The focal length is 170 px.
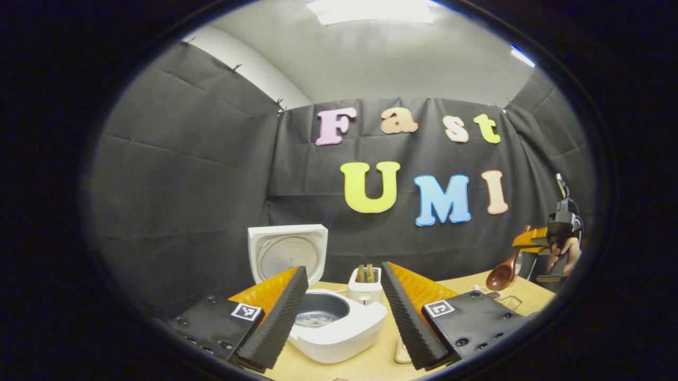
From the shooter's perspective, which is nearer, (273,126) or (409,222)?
(409,222)

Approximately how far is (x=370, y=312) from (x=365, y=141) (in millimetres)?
1006

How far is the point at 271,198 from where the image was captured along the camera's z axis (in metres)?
1.065

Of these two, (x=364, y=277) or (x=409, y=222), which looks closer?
(x=364, y=277)

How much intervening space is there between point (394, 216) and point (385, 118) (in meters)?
0.738

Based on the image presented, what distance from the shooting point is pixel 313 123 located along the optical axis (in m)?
1.132

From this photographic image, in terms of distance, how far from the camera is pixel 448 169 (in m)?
0.876

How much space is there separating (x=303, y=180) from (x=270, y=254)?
692 mm

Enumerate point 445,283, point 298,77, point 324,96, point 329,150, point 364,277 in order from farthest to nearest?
1. point 324,96
2. point 298,77
3. point 329,150
4. point 445,283
5. point 364,277

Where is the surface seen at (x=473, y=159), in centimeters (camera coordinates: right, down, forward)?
(87.9, -24.9, 83.6)

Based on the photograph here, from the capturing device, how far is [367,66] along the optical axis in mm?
1847

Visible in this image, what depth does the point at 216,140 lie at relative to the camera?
2.277ft

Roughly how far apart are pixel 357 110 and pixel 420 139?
504 mm

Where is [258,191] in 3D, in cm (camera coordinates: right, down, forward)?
(-54.0, -1.2, 102.8)

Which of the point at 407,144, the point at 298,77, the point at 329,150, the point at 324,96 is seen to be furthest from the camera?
the point at 324,96

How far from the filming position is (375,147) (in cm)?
100.2

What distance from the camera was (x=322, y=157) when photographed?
1058mm

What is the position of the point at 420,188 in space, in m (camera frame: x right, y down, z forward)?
(0.464, -0.031, 0.900)

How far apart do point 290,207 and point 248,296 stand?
97.9 centimetres

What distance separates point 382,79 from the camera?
6.915 feet

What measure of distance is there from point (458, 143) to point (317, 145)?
961mm

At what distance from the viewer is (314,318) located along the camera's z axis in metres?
0.412

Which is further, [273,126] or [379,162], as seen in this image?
[273,126]
